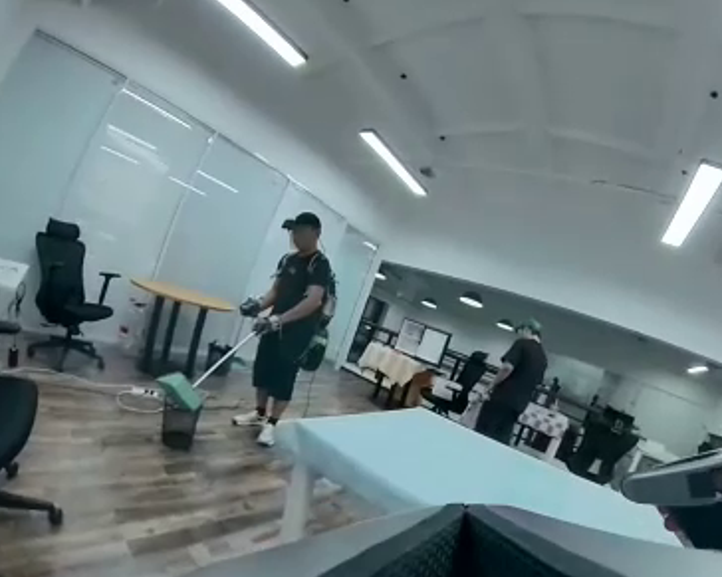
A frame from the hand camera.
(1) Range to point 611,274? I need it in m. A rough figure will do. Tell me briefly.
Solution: Approximately 2.9 metres.
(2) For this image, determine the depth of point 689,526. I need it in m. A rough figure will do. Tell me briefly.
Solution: 0.1 metres, roughly.
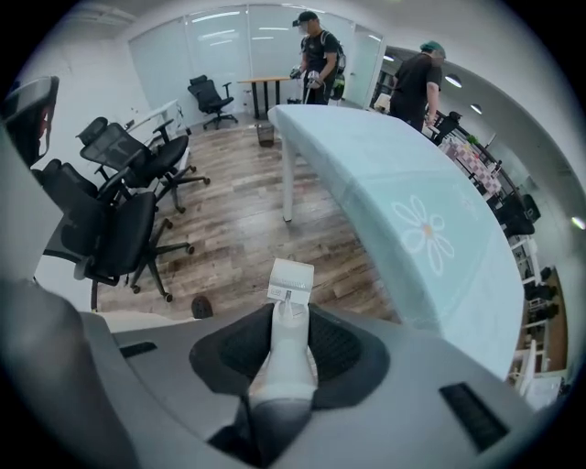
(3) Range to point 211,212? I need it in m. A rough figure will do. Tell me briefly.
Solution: Approximately 1.1 metres.
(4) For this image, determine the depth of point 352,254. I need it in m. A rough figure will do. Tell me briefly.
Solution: 1.0 metres, roughly.
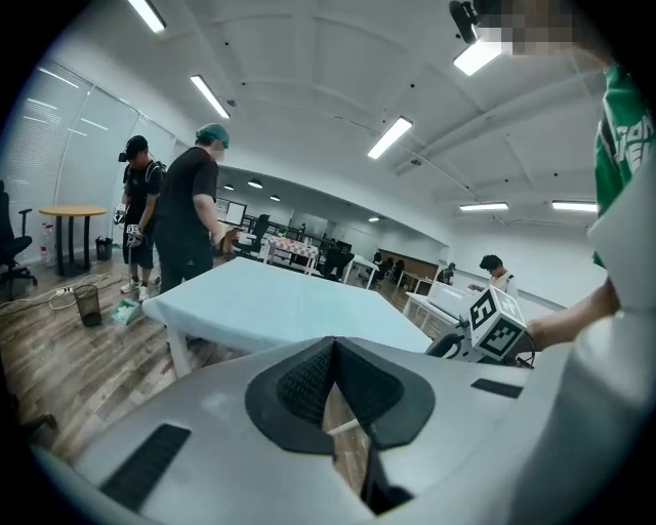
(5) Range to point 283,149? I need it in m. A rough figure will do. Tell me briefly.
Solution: Approximately 3.1 metres.
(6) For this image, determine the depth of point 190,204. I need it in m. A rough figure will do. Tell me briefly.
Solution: 0.7 metres, roughly.
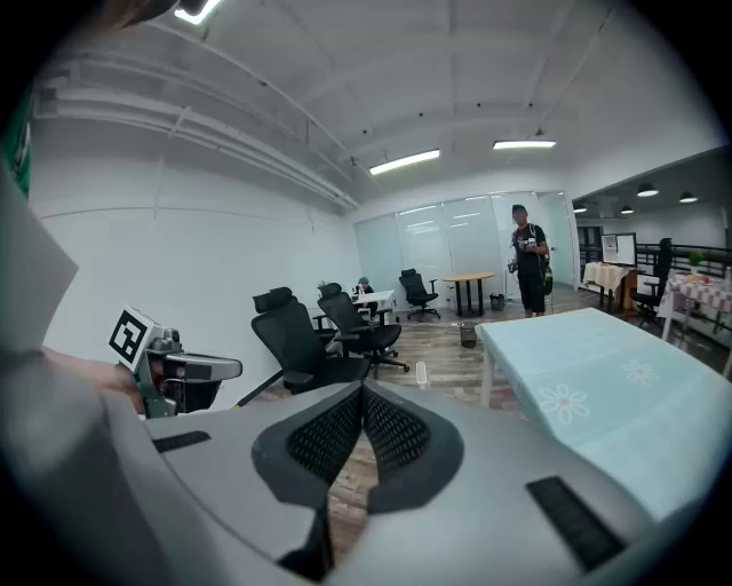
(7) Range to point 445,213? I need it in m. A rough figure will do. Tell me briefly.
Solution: Approximately 3.3 metres.
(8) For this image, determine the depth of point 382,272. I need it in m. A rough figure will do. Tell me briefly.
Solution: 4.0 metres, roughly.
